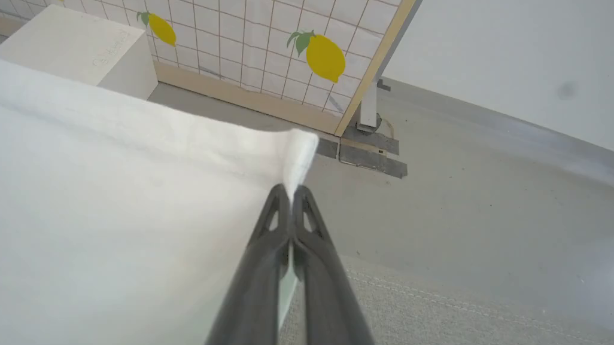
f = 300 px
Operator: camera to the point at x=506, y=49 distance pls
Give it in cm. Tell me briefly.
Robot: Roughly 66.6 cm.
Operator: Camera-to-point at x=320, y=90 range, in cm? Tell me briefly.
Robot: Somewhere near 61.6 cm.
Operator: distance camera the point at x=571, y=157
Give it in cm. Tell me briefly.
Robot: I'd say 87.9 cm.
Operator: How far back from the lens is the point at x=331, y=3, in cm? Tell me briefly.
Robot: 46.6 cm.
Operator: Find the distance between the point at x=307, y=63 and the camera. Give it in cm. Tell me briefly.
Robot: The depth is 56.7 cm.
